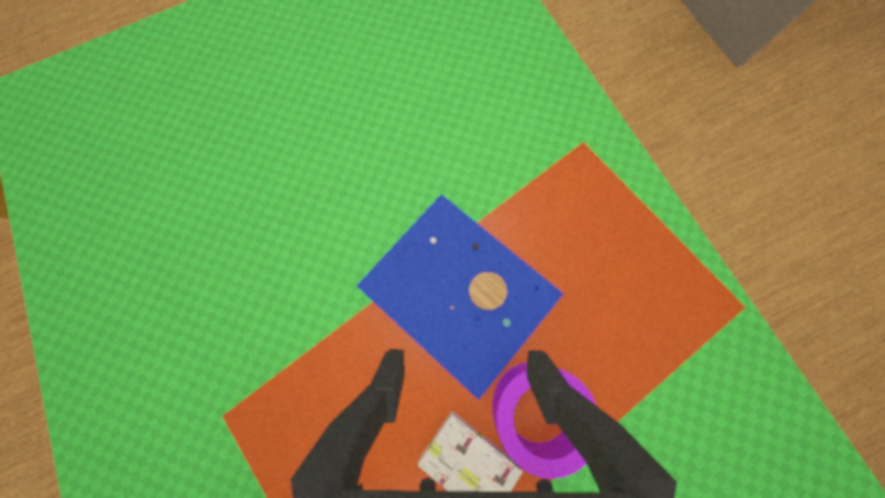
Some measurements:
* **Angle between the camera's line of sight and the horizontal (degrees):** 78
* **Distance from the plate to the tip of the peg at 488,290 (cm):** 1.0
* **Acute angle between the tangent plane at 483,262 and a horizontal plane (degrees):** 0
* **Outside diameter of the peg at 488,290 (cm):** 4.8
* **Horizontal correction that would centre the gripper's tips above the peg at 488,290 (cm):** 7.1
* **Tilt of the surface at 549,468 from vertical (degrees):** 90
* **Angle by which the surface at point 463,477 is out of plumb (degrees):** 90
